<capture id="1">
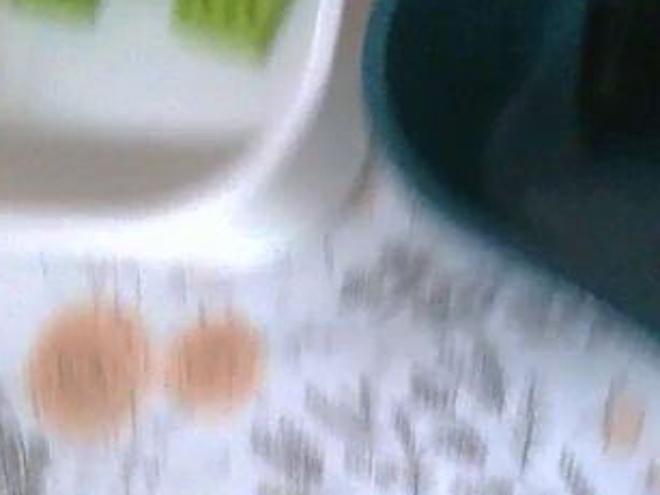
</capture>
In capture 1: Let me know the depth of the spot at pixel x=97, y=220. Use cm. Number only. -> 20.2
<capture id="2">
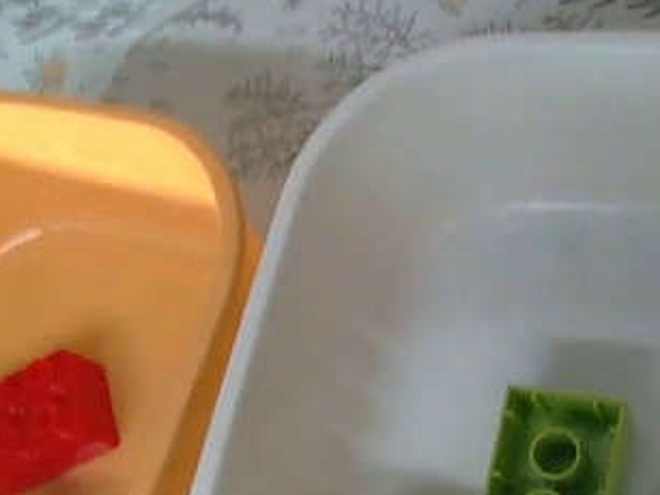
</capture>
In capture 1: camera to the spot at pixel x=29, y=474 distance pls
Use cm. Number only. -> 26.4
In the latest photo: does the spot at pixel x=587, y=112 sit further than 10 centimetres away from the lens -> yes
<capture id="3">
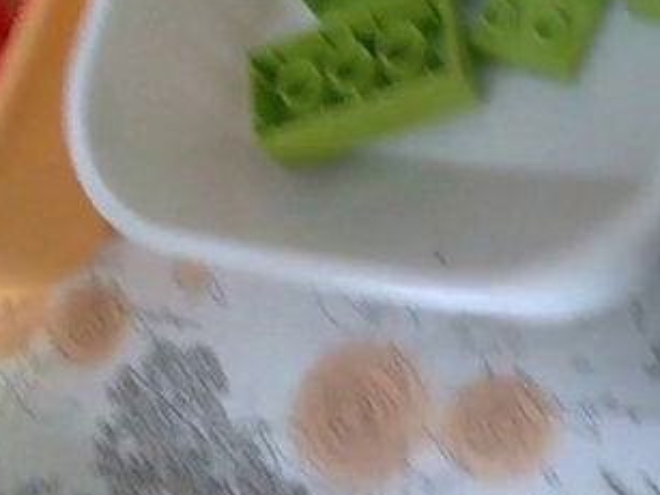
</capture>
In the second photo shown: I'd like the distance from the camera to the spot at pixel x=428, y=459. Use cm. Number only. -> 23.4
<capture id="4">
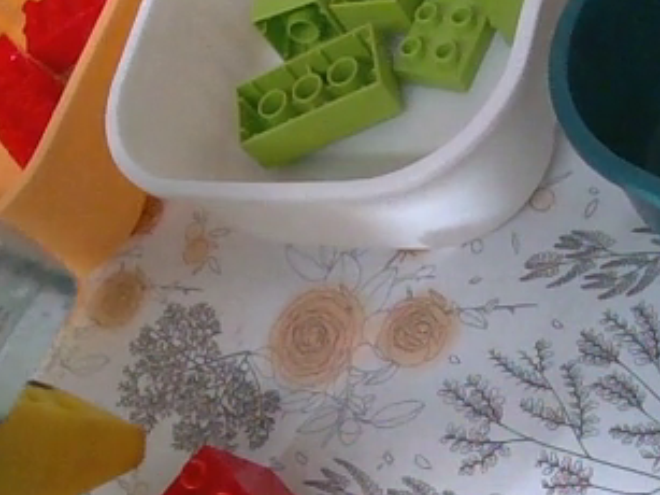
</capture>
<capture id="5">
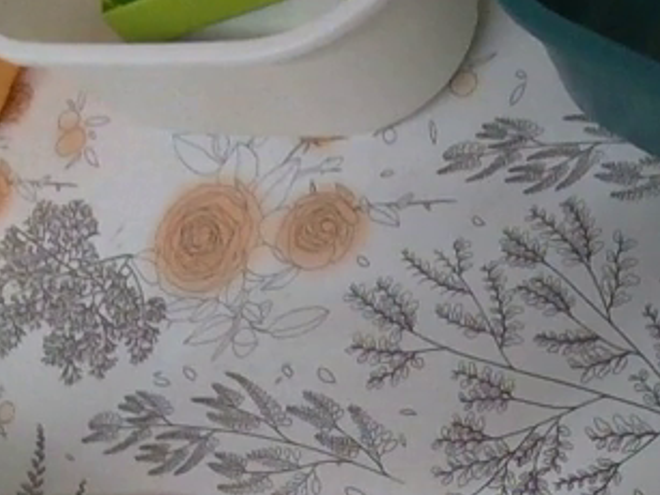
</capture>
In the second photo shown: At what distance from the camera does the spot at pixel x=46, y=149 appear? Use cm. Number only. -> 28.6
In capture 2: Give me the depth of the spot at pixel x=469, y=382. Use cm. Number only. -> 24.0
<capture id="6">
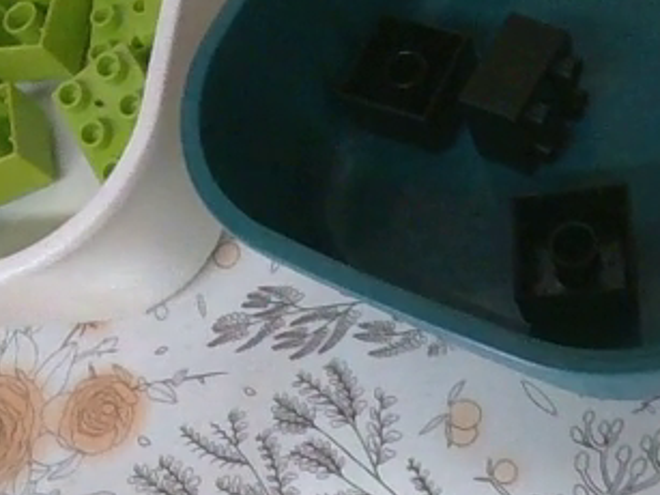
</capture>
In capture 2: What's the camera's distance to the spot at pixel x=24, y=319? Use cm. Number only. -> 31.9
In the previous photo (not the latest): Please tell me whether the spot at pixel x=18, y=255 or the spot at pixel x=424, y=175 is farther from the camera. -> spot at pixel x=18, y=255
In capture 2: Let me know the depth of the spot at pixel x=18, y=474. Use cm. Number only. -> 27.3
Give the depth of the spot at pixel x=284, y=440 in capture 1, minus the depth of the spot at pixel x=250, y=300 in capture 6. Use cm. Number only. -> -3.7
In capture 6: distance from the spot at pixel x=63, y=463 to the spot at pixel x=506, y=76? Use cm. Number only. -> 18.2
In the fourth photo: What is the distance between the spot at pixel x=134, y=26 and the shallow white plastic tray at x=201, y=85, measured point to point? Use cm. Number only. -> 3.3
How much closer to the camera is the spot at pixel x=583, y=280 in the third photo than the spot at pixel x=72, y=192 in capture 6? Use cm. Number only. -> 16.2
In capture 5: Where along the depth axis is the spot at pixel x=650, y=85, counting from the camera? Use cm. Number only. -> 17.2
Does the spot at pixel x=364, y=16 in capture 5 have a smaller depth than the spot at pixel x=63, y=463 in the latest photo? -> yes
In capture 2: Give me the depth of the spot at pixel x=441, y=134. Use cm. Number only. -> 23.0
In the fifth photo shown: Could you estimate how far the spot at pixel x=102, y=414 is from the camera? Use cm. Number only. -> 28.2
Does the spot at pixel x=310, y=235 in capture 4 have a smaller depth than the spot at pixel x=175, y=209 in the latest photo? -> no
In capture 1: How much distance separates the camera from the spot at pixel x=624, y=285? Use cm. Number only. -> 21.7
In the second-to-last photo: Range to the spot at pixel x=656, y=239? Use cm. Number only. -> 22.4
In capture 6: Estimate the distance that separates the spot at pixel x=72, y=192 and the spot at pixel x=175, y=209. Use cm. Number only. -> 7.9
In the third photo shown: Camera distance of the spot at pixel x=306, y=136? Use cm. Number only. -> 24.9
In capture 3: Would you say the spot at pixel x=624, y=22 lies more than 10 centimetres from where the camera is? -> yes
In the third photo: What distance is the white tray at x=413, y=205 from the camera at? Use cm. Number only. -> 24.6
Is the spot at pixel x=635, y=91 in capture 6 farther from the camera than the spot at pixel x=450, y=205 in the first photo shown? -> yes
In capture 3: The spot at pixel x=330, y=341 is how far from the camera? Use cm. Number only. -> 24.8
